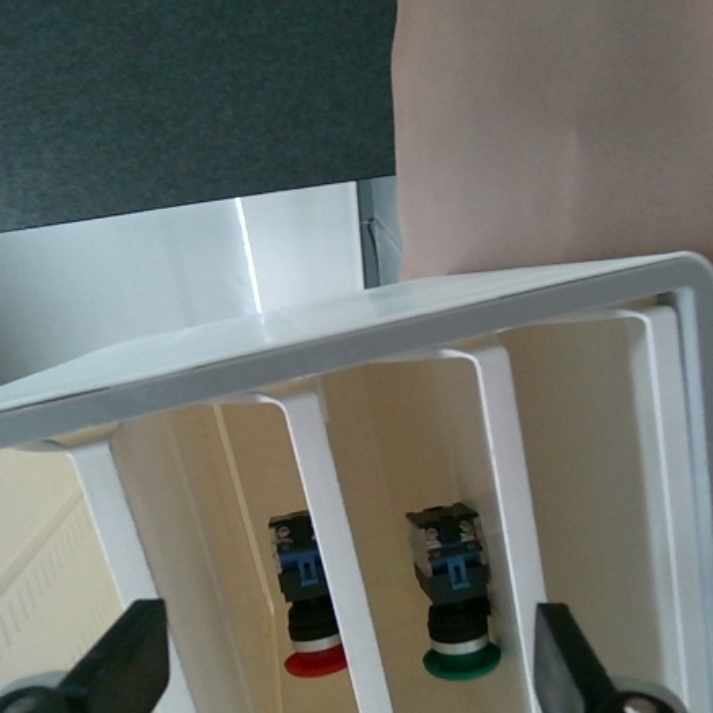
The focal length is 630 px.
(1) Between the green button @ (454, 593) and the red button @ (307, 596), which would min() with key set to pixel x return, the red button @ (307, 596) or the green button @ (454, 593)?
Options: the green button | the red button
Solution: the red button
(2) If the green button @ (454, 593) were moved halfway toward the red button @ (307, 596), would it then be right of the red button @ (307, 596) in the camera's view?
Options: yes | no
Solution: yes
